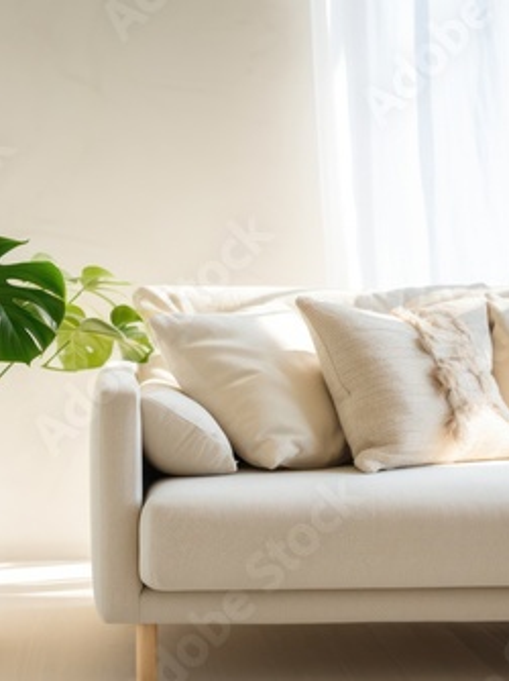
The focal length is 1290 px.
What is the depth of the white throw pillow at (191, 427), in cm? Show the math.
Edges: (142, 446), (231, 446)
Physical size ≈ 19.6 cm
Size in pixels = 231 − 142 = 89 px
Depth = focal length × physical size ÷ size in pixels = 1290 × 19.6 ÷ 89 = 284.1 cm
